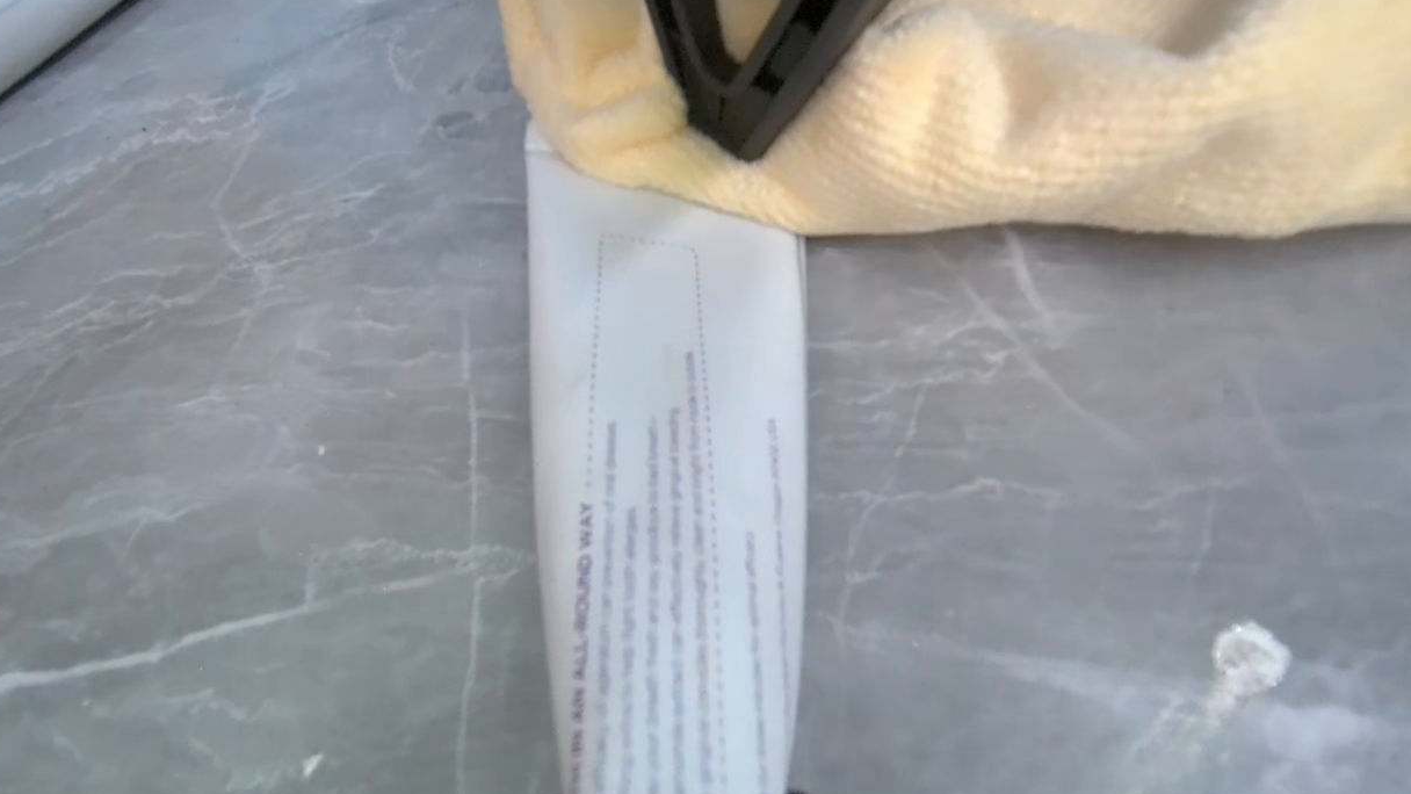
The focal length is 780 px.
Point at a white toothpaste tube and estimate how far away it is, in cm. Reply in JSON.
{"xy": [666, 495], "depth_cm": 11.0}
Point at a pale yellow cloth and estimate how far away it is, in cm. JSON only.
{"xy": [1159, 74], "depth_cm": 10.3}
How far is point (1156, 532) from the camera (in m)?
0.11
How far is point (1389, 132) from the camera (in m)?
0.11
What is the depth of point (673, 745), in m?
0.09
